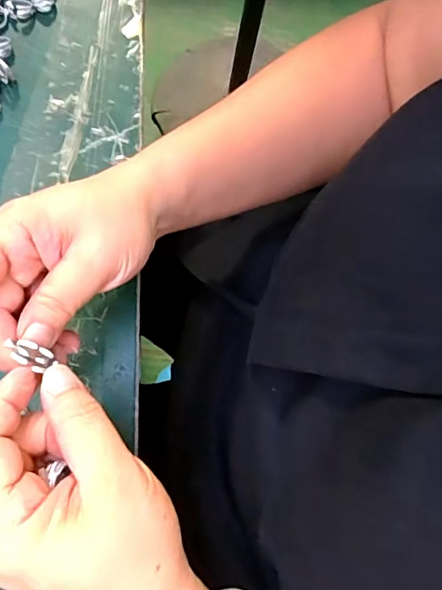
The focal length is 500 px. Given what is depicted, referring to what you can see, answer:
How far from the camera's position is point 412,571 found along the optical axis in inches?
6.56

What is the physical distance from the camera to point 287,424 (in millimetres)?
242

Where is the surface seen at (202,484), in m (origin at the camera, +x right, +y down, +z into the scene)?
(-0.014, 0.121, 0.329)

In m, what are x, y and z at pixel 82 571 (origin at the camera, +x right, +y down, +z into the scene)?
(-0.051, 0.098, 0.178)

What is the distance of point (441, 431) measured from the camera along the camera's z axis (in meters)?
0.178

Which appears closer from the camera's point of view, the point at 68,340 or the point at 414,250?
the point at 414,250

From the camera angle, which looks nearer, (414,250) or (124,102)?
(414,250)

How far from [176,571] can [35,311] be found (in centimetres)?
12.1

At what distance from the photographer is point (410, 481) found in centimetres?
17.9

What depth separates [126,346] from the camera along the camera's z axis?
301 millimetres

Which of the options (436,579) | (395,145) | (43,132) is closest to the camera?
(436,579)

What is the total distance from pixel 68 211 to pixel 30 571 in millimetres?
143

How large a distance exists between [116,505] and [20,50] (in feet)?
1.031

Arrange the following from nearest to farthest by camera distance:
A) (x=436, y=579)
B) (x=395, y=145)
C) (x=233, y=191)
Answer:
(x=436, y=579) → (x=395, y=145) → (x=233, y=191)

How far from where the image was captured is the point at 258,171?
294 mm

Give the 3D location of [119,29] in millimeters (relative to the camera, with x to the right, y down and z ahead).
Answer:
(-75, -196, 348)

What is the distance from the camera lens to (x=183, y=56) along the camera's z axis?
3.700 feet

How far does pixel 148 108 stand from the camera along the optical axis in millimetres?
1142

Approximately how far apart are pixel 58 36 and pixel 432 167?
0.276 metres

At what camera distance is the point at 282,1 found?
1.283m

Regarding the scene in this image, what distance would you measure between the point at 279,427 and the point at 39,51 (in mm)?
301

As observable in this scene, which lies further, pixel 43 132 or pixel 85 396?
pixel 43 132

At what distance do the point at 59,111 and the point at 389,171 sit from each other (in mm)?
224
